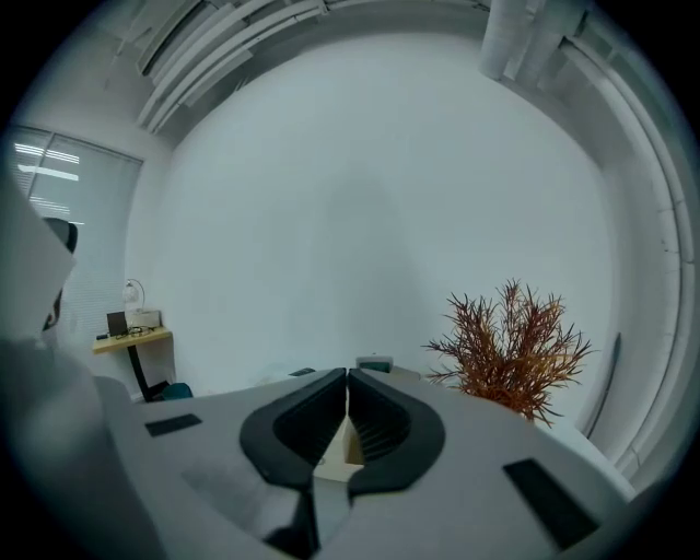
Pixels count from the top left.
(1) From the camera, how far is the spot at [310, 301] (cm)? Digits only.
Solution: 52.3
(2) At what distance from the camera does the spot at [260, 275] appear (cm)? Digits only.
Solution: 57.7
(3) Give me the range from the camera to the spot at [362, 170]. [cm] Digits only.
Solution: 46.4
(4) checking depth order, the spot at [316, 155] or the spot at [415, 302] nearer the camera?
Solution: spot at [415, 302]
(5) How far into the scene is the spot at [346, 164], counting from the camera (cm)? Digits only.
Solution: 47.7
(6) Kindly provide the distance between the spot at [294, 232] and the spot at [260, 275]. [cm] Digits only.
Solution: 20.8
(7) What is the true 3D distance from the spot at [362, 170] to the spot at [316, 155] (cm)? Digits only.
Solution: 19.5
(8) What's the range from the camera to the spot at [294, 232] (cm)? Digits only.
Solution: 53.3
